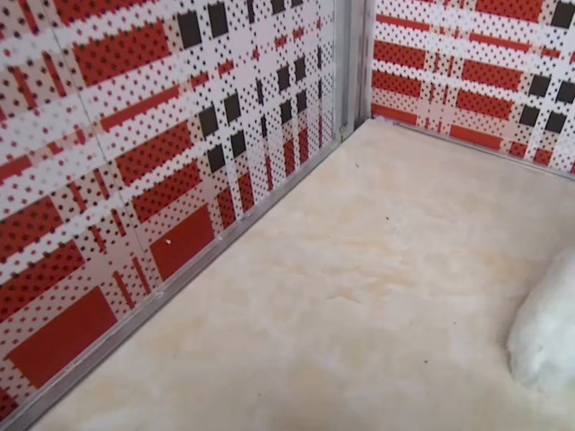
Estimate how far from the lens the surface at column 14, row 427 is. Roughly is fine. -> approximately 30 cm
Depth reading at the surface at column 102, row 228? Roughly is fine. -> approximately 33 cm
distance camera the surface at column 202, row 371
Roughly is fine. -> approximately 27 cm
Hey, which is nearer the camera, the surface at column 92, row 82 or the surface at column 537, row 396? -> the surface at column 537, row 396
The surface at column 422, row 322: less than 20 cm from camera? -> no
